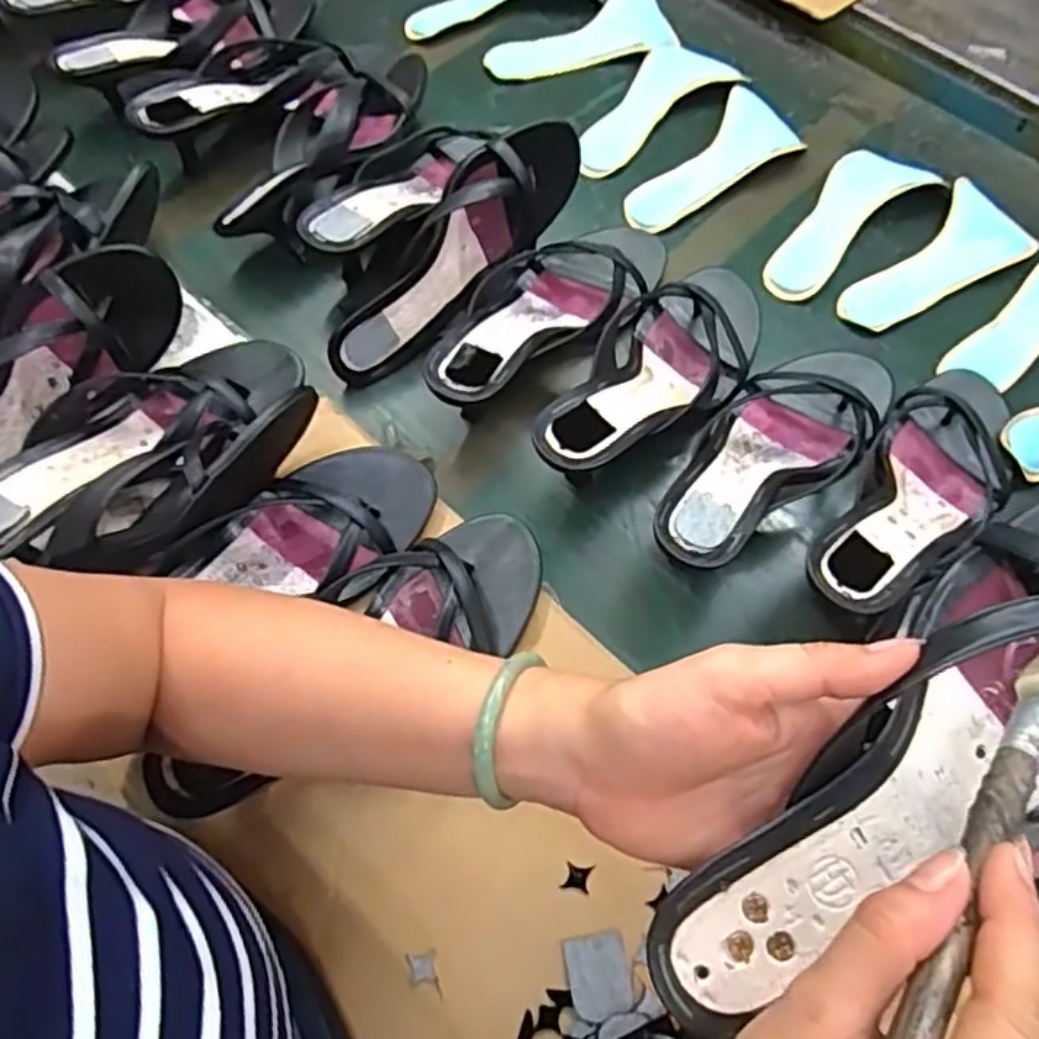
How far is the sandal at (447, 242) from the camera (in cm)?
58.6
